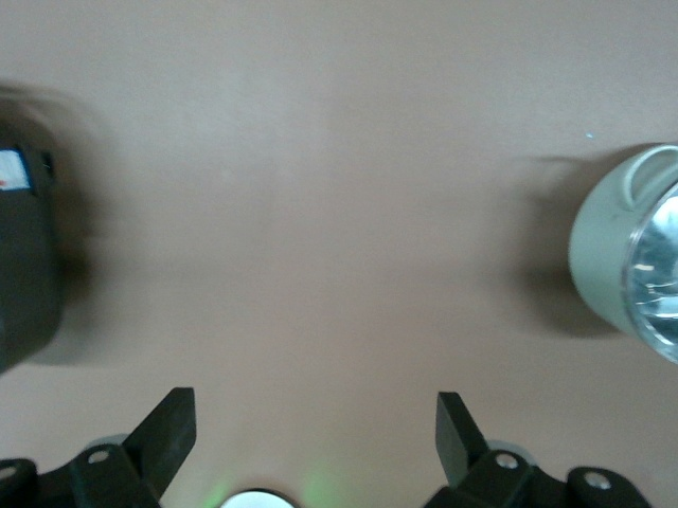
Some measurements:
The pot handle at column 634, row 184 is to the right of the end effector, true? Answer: yes
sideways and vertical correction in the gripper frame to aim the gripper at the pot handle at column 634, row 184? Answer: 0.318 meters to the right, 0.117 meters up.
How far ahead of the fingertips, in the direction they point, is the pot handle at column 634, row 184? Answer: Approximately 0.277 meters.
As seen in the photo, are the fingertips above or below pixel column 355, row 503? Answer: Above.
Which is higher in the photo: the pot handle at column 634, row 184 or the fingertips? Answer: The pot handle at column 634, row 184.
